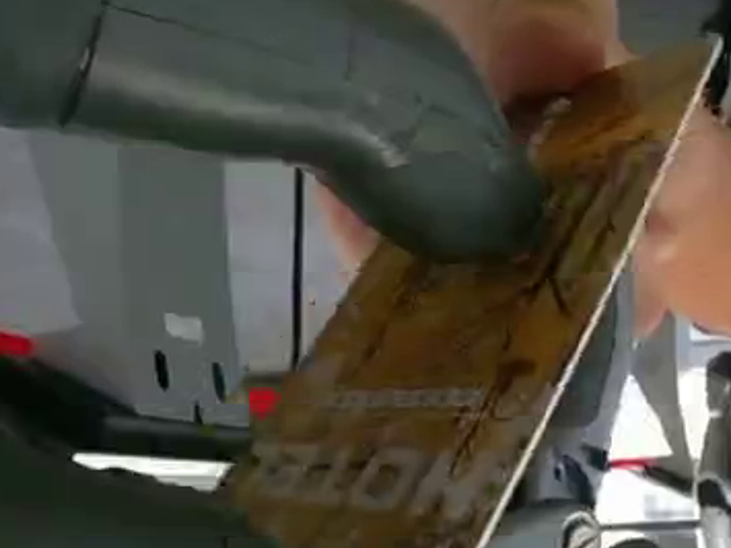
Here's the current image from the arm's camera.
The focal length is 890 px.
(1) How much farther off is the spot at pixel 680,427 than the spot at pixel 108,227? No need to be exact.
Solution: The spot at pixel 680,427 is 80 inches farther back.
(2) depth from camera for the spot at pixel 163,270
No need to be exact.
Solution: Looks like 44 inches.
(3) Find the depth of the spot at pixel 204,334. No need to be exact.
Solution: Approximately 45 inches.
